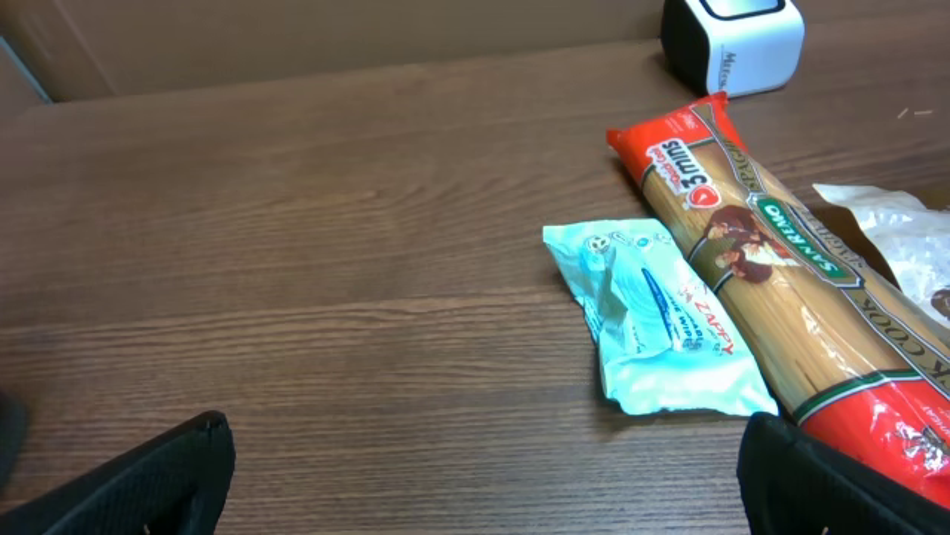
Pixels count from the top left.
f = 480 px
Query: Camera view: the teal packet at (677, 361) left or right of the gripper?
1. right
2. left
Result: 1
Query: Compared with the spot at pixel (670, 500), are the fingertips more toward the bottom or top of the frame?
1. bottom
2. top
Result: 2
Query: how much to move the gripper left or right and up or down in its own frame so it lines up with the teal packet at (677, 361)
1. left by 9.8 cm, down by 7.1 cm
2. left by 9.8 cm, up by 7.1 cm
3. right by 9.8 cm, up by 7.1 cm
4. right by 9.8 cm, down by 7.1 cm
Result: 4
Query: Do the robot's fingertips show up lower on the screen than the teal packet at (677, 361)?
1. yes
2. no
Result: 1
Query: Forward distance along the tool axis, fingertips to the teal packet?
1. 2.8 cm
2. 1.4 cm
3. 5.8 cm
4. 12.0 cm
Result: 4
